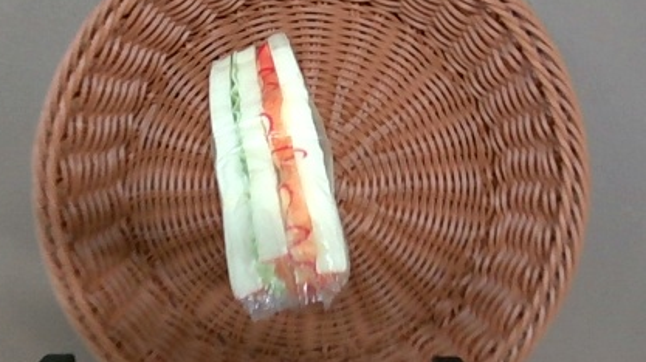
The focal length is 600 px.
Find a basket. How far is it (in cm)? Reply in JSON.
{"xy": [462, 150], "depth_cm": 35.5}
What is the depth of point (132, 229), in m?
0.363
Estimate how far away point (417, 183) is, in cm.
35.5
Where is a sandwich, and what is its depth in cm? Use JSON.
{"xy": [276, 174], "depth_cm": 27.5}
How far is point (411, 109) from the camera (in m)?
0.350
